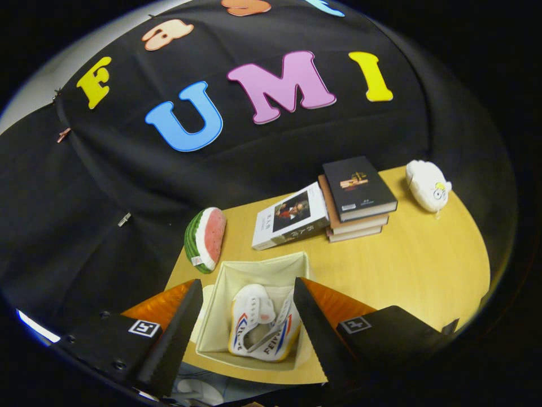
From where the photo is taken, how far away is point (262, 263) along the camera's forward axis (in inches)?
14.75

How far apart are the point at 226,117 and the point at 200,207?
0.560 meters

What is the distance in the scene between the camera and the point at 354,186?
527 millimetres

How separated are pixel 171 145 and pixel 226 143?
0.870 ft

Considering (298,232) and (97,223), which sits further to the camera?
(97,223)

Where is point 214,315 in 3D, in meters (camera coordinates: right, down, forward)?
(-0.109, 0.262, 0.301)

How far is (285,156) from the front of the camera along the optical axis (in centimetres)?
81.5

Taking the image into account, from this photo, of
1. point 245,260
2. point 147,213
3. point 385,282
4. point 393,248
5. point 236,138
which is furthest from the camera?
point 147,213

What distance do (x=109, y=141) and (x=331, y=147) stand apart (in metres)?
1.108

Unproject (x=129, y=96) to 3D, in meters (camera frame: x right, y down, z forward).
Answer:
(-0.637, -0.603, 0.530)

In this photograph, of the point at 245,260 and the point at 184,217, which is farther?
the point at 184,217

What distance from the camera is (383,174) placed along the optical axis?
711mm

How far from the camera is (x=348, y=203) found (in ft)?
1.563

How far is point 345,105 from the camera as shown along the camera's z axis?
2.138 feet

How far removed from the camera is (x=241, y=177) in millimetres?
882

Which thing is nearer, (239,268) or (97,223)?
(239,268)

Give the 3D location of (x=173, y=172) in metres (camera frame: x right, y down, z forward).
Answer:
(-0.482, -0.187, 0.826)

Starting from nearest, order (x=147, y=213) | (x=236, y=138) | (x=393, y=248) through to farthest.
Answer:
(x=393, y=248) → (x=236, y=138) → (x=147, y=213)

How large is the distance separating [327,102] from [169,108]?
26.73 inches

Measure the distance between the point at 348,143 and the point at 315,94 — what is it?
0.973 feet

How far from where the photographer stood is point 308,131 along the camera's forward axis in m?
0.738

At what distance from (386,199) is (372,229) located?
11.7 cm

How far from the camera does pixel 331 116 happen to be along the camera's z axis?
68.9 cm
